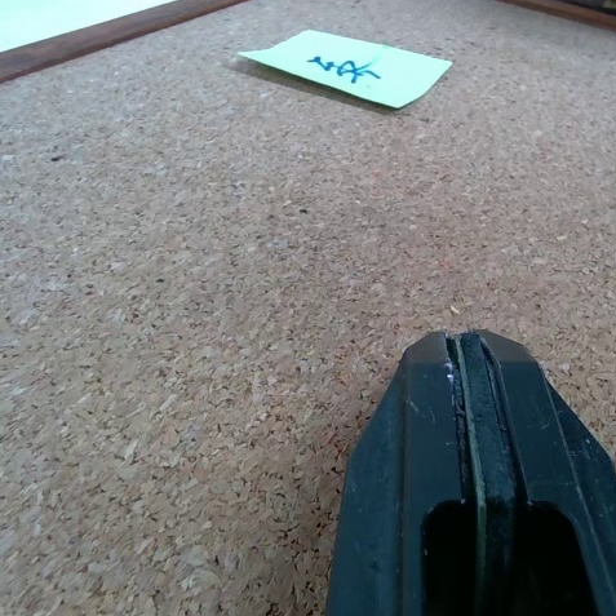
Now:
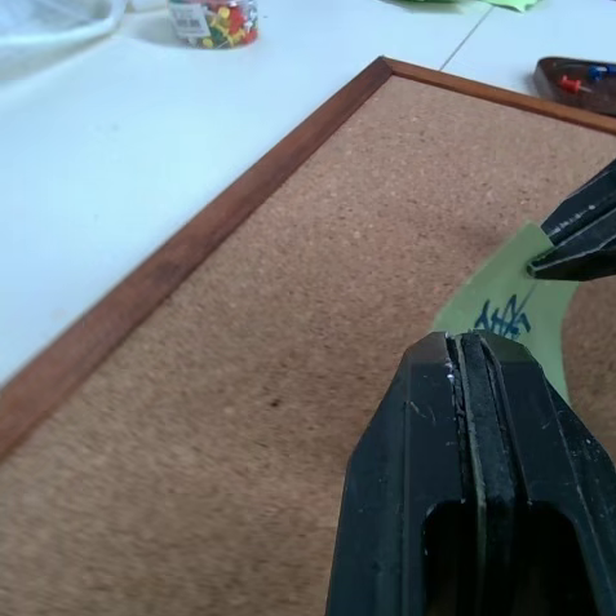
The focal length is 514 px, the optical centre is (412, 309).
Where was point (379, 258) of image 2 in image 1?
[241, 76]
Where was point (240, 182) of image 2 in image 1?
[139, 13]
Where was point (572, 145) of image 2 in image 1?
[521, 24]
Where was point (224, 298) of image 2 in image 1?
[65, 86]
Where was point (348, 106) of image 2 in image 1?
out of view
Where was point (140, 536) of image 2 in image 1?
out of view
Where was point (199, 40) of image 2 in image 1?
out of view
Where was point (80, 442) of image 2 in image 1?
out of view
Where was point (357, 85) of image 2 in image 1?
out of view
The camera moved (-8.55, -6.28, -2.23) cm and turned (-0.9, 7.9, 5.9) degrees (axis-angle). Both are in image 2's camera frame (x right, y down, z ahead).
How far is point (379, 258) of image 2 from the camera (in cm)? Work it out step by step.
Match in image 1: (241, 76)
Lens distortion: small
Corrected for the turn = (241, 76) rotated by (0.9, -7.9, -5.9) degrees = (131, 75)
Parallax in x = 131 − 379 = -248 px
Pixels from centre = 131 − 412 = -281 px
Depth = (focal length × move right − pixels from centre × move ahead) ÷ parallax = (514 × (-8.55) − (-281) × (-2.23)) ÷ (-248) = (-4394.7 − 626.63) ÷ (-248) = -5021.33 ÷ (-248) = 20.2 cm
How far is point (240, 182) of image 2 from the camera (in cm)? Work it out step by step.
Match in image 1: (139, 13)
Lens distortion: small
Corrected for the turn = (139, 13) rotated by (0.9, -7.9, -5.9) degrees = (3, 10)
Parallax in x = 3 − 240 = -237 px
Pixels from centre = 3 − 412 = -409 px
Depth = (focal length × move right − pixels from centre × move ahead) ÷ parallax = (514 × (-8.55) − (-409) × (-2.23)) ÷ (-237) = (-4394.7 − 912.07) ÷ (-237) = -5306.77 ÷ (-237) = 22.4 cm
